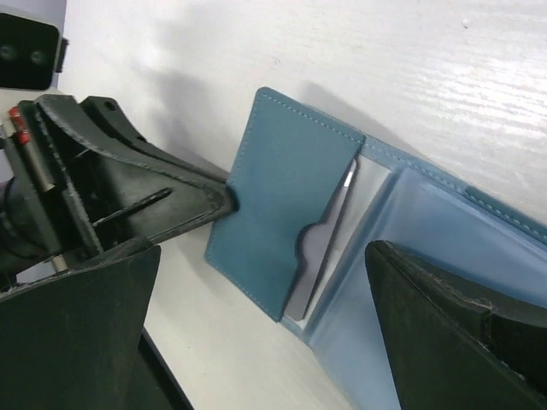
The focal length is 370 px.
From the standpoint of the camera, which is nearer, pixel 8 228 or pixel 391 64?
pixel 391 64

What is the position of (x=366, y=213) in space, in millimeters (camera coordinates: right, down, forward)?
(39, 3, 157)

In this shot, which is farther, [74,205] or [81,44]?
[81,44]

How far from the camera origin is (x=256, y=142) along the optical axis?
18.0 cm

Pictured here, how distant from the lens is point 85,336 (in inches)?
3.56

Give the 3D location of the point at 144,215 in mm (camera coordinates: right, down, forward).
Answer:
(-71, 6, 202)

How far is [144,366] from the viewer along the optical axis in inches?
12.87

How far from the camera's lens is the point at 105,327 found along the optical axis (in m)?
0.102

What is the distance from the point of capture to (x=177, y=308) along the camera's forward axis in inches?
11.13

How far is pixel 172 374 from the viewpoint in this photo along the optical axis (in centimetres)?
29.5

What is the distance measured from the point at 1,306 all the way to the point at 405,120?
144mm

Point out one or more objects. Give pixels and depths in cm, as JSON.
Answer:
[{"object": "card", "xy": [317, 266], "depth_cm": 17.3}]

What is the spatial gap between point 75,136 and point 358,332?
172 mm

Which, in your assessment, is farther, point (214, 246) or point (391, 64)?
point (214, 246)

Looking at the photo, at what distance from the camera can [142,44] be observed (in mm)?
323

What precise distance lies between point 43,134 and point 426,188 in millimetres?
194

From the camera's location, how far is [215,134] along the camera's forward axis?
244 mm

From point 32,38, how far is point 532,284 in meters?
0.269
